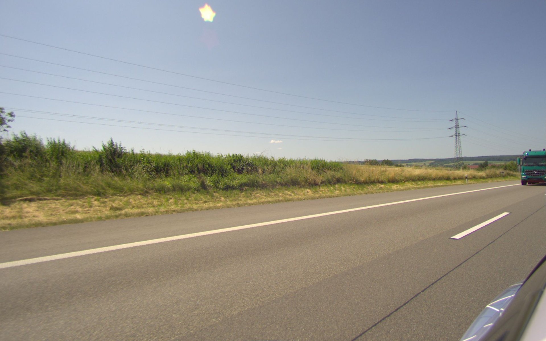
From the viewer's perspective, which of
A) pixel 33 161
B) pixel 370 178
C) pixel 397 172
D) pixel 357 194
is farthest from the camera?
pixel 397 172

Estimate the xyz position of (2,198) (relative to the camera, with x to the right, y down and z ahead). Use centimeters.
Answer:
(-896, 101, 950)

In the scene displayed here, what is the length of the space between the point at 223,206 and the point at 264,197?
4206 millimetres

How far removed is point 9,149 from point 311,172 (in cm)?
1631

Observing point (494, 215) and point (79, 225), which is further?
point (494, 215)

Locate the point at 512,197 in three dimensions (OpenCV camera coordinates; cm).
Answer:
(1312, 159, 1520)

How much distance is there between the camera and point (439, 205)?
38.5 ft

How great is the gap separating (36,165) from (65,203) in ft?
7.62

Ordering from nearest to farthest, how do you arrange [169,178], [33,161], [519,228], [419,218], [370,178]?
1. [519,228]
2. [419,218]
3. [33,161]
4. [169,178]
5. [370,178]

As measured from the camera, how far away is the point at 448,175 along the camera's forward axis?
36.7m

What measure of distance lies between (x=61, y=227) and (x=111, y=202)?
3702 millimetres

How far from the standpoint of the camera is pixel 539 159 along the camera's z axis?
101ft

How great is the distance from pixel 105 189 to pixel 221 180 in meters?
5.67

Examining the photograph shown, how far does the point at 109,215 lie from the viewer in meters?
8.85

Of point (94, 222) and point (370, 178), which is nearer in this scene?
point (94, 222)

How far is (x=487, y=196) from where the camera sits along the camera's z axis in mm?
15940

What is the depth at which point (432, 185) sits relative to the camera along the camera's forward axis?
25.8 metres

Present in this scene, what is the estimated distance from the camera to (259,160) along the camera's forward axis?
19663mm

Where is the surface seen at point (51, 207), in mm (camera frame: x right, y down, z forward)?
(-7576, 1361, 9807)

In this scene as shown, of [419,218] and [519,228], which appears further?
[419,218]

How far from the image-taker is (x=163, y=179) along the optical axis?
1397 cm

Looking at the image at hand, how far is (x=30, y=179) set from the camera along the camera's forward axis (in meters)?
10.6

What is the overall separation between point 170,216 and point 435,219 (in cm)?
817
